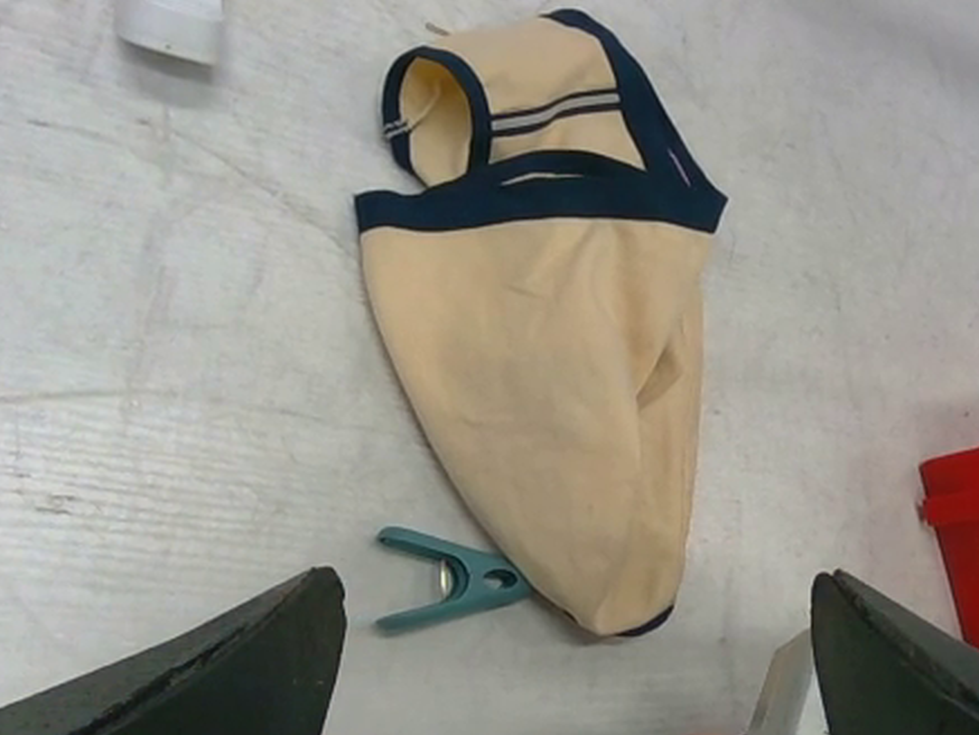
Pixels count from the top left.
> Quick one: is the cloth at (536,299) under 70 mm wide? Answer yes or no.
No
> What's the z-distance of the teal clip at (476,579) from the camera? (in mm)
307 mm, roughly.
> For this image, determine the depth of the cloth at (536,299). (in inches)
I'd say 12.4 in.
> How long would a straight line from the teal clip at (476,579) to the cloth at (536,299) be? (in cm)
10.1 cm or so.
